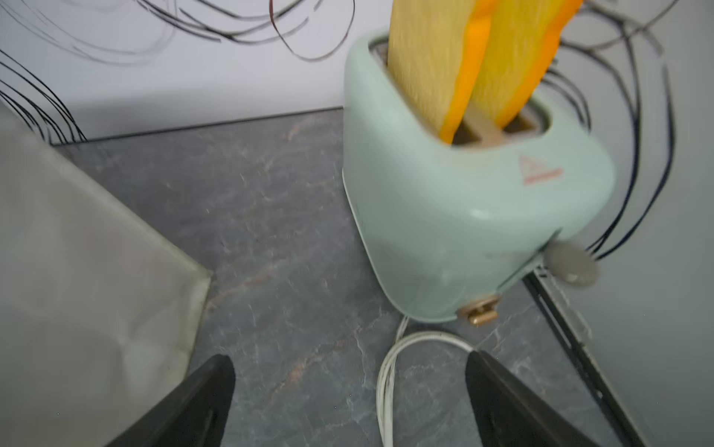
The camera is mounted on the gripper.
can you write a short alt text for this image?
a robot gripper's view of a pastel toaster holding two slices of bread on a grey marbled surface.
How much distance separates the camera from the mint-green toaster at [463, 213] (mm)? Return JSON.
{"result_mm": 133}
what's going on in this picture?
a toaster with two slices of bread sticking out of it sits on a dark grey marbled surface, with a pale cable below it, thin dark wires or lines along the walls and two dark gripper fingers at the bottom edge.
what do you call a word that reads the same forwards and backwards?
it's called a palindrome.
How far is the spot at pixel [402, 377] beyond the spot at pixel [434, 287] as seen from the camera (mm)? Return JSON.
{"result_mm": 38}
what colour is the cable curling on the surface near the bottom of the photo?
it's white or off-white.
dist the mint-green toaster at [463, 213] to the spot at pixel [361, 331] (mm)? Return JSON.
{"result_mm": 163}
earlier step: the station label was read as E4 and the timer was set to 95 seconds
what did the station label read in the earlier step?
E4
